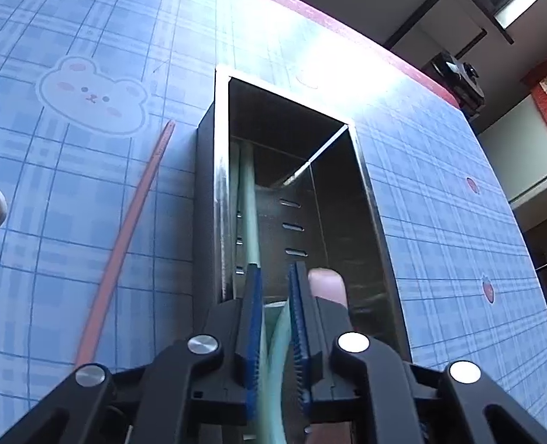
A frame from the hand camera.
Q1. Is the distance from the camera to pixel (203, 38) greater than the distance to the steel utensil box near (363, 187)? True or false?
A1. true

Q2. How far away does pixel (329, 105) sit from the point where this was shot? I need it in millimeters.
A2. 298 mm

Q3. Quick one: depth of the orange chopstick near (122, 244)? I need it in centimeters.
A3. 14.7 cm

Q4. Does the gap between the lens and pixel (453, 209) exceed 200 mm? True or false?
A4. true

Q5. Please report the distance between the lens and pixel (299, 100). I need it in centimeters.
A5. 19.8 cm

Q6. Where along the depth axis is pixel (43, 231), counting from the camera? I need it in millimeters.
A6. 129 mm

